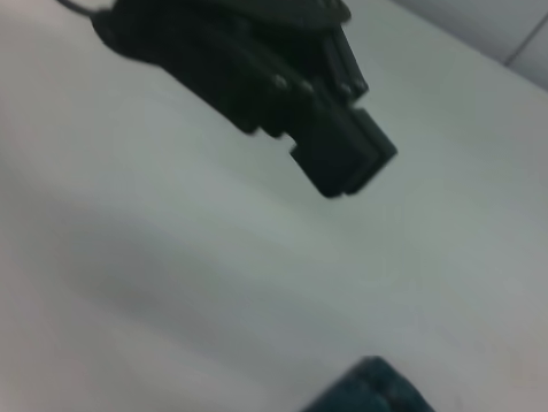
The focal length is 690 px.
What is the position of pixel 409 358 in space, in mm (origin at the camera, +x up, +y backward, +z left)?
(-77, -352, -69)

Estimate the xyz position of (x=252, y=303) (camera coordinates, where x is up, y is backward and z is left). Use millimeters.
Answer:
(-46, -331, 10)

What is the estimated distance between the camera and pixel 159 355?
11.66 inches

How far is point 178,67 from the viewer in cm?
18.4

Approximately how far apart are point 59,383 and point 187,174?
130 mm

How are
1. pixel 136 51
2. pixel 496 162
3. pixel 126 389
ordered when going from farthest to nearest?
pixel 496 162 > pixel 126 389 > pixel 136 51

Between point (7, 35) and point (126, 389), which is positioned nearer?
point (126, 389)

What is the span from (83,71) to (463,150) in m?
0.262

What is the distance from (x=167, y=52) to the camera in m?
0.182

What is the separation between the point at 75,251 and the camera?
0.309 metres

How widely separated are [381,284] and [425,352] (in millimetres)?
42

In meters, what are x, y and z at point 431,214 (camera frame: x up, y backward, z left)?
(-0.005, -0.428, -0.098)

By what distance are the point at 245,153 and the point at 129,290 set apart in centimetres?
11.6

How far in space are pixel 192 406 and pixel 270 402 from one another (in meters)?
0.035

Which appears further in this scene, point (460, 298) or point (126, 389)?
point (460, 298)

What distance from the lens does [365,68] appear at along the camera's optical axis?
495 millimetres

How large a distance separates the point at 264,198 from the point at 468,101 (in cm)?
23.0

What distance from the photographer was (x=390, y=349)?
0.350m

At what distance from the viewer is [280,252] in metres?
0.358

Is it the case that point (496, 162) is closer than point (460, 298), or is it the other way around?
point (460, 298)

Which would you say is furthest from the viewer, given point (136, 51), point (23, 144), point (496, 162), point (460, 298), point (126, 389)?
point (496, 162)

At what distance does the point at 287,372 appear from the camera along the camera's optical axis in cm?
31.6

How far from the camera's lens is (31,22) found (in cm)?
38.3
